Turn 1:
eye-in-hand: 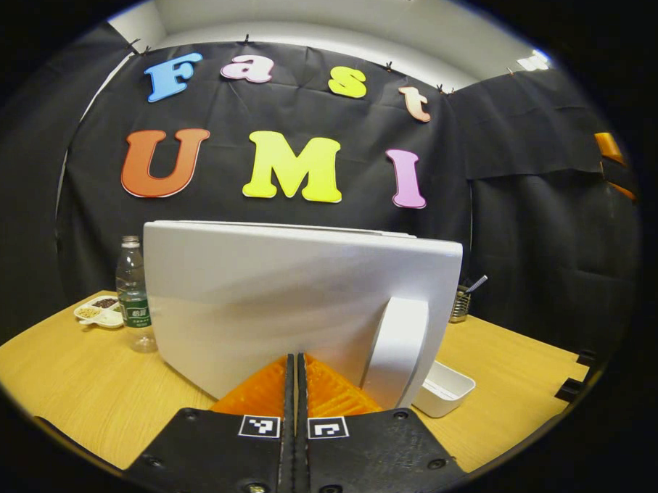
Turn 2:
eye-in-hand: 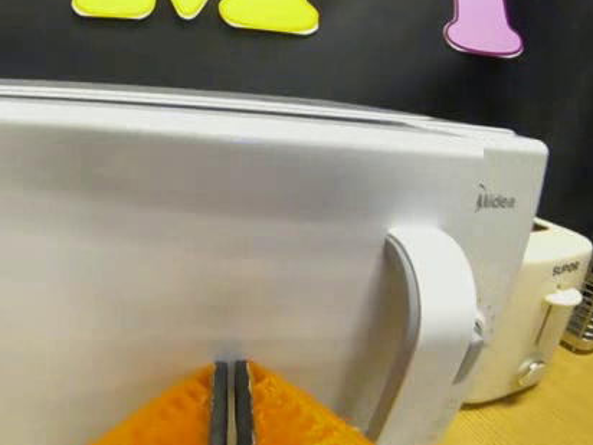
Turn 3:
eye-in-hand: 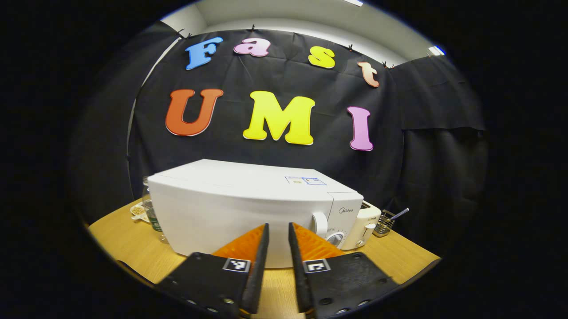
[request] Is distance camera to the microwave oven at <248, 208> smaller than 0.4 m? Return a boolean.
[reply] true
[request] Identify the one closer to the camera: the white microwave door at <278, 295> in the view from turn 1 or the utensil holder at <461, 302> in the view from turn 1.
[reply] white microwave door
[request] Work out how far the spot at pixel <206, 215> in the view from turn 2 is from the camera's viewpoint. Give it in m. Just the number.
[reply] 0.127
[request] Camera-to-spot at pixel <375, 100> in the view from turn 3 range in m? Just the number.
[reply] 0.678
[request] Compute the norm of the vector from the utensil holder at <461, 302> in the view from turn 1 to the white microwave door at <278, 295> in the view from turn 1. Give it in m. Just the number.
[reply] 0.555
